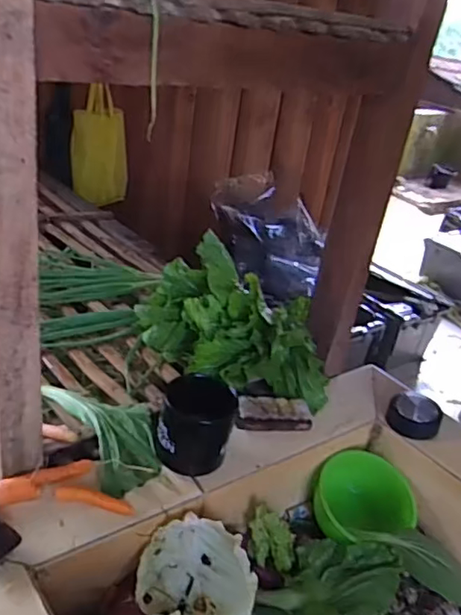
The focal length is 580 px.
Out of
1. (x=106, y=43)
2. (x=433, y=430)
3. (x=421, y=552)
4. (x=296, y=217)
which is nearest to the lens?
(x=106, y=43)

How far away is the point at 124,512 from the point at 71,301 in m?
0.46

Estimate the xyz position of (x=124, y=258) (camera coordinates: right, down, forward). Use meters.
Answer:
(-0.214, -0.098, 1.165)

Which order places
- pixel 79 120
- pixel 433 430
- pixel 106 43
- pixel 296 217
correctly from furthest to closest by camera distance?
1. pixel 296 217
2. pixel 79 120
3. pixel 433 430
4. pixel 106 43

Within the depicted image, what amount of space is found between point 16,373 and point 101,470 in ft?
0.53

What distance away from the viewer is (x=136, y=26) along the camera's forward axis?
0.47 m

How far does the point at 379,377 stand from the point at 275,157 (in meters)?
2.01

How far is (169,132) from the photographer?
2.40 m

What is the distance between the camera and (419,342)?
9.058 ft

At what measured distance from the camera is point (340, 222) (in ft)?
2.53

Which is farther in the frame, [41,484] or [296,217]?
[296,217]

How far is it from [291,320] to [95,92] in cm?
136.0

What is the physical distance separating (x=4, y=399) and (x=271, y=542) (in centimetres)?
37.6

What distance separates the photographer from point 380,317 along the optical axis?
2.53 m

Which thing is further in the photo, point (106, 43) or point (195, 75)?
point (195, 75)

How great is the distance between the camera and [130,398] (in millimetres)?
753

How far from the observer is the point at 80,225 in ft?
4.10

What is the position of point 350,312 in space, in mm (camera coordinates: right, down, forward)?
(170, 7, 812)

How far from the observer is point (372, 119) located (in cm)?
67.5

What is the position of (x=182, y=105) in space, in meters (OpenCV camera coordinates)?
(-0.191, -0.800, 2.312)

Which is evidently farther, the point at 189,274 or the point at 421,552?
the point at 189,274

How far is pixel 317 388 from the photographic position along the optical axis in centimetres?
79.0

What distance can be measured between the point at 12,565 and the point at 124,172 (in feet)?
5.60
